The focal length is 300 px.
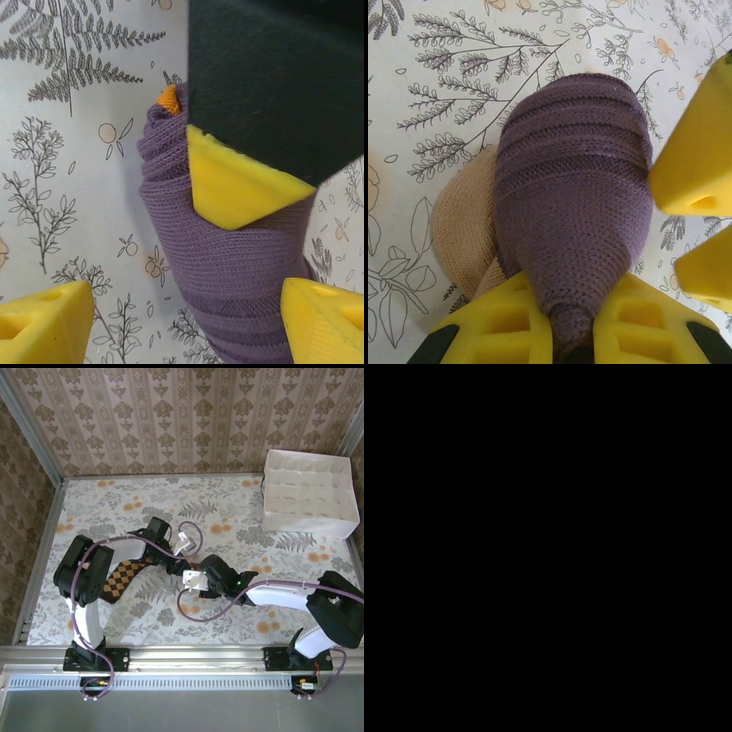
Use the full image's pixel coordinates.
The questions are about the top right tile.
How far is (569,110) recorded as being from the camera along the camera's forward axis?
0.088 metres

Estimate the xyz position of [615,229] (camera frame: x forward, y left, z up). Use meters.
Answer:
(0.079, -0.018, -0.013)

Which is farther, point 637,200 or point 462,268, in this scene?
point 462,268

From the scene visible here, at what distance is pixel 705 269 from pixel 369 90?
0.505 feet

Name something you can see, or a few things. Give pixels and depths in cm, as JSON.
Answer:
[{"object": "purple sock", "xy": [572, 198], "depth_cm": 8.0}]

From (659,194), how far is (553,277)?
0.036m

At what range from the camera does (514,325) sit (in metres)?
0.073

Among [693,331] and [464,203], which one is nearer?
[693,331]

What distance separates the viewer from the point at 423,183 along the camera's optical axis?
4.55 inches

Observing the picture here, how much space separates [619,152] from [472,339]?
0.061 metres

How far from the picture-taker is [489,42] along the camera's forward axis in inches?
5.81

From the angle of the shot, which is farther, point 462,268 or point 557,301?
point 462,268

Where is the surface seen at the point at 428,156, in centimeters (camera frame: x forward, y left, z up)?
(11.9, 4.8, 1.0)

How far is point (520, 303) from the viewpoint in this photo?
7.3cm

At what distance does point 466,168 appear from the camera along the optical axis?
0.410ft

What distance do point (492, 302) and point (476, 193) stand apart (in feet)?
0.188

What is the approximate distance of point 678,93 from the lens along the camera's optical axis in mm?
222

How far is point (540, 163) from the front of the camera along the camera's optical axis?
8.7cm
